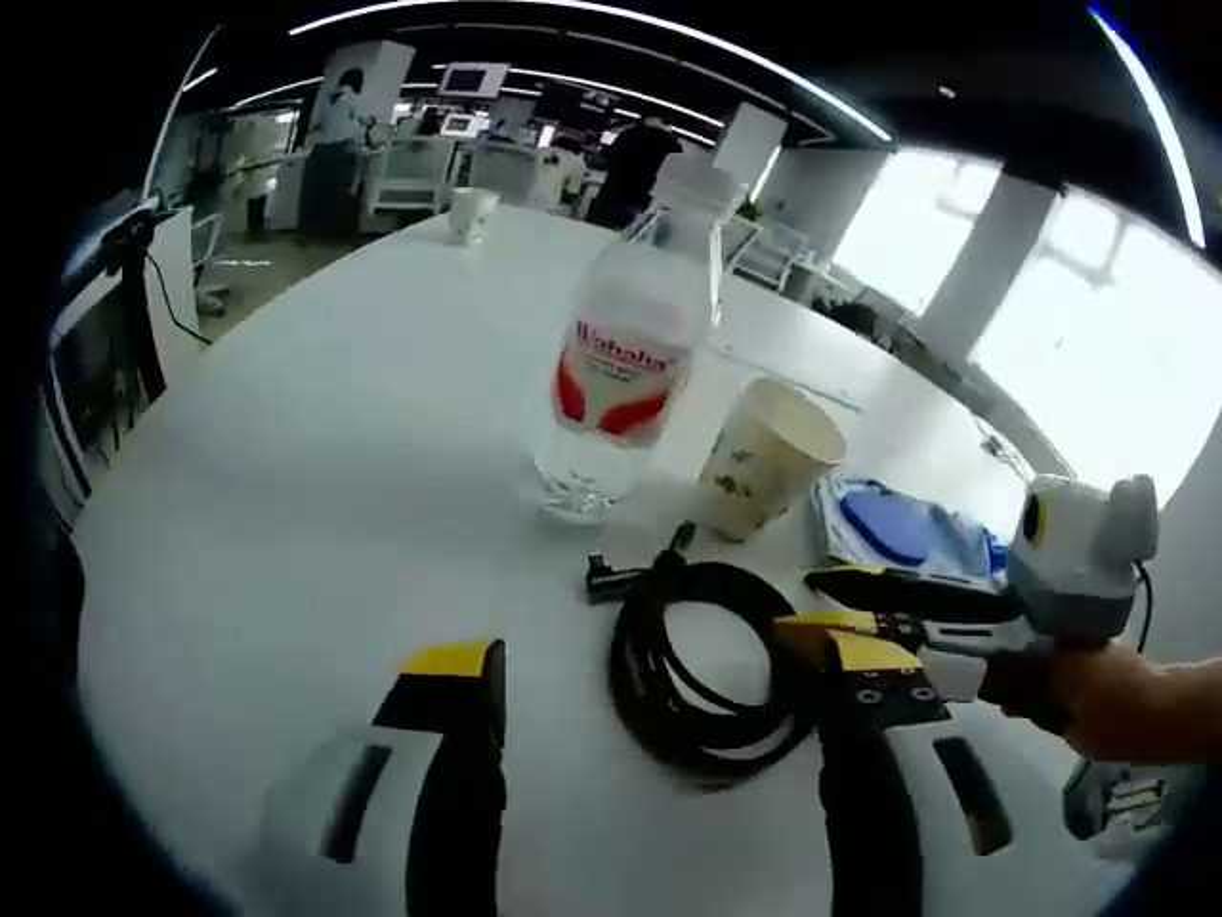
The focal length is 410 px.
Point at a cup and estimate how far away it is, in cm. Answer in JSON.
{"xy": [778, 444], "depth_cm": 18.6}
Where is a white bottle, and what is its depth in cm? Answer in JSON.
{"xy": [646, 310], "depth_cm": 13.2}
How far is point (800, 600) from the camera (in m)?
0.221
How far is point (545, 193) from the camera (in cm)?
185.5
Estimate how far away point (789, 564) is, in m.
0.241
